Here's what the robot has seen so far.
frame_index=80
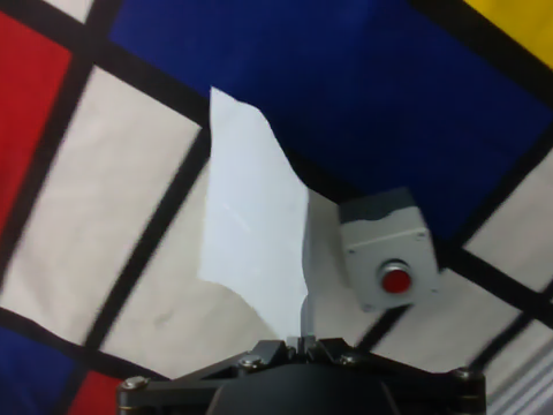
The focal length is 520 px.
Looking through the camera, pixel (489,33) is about 16.7 inches away.
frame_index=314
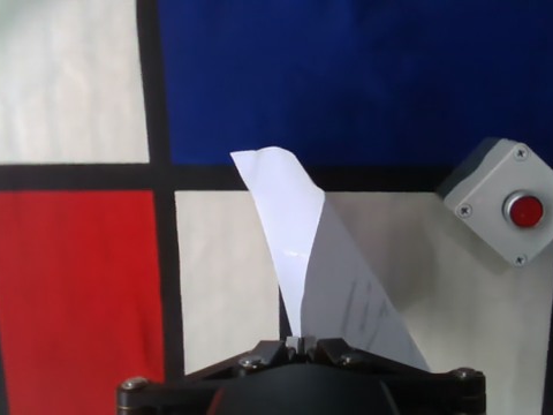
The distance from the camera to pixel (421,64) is 17.8 inches.
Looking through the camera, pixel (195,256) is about 20.1 inches away.
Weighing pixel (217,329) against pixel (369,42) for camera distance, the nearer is pixel (369,42).
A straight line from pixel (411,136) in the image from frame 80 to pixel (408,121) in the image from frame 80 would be 0.6 inches long.
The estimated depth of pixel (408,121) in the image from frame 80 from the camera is 18.3 inches.
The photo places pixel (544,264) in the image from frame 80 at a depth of 20.8 inches.
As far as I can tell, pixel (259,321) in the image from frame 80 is 22.8 inches from the camera.
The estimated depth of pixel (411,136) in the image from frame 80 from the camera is 18.5 inches.
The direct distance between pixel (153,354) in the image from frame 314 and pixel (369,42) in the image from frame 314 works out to 14.4 inches.
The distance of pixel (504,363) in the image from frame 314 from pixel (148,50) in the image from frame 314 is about 17.7 inches.
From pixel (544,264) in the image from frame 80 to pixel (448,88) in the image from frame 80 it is 8.8 inches.
